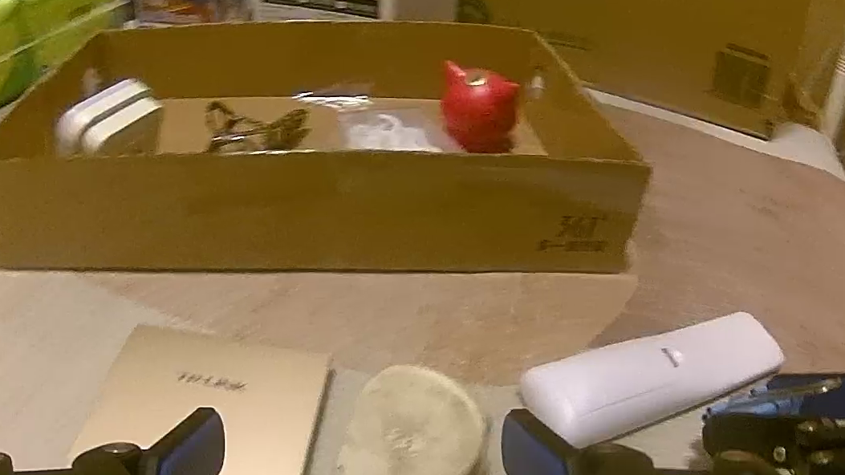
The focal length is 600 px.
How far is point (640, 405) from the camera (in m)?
0.211
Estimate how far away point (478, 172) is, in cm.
25.0
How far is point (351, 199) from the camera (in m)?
0.256
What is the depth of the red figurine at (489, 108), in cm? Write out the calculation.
True size ≈ 4.3 cm
Edge pixels: (441, 105), (516, 111)
Apparent size = √((516 - 441)² + (111 - 105)²) = 75 px
Distance = focal length × true size / apparent size = 600 × 4.3 / 75 = 34.4 cm
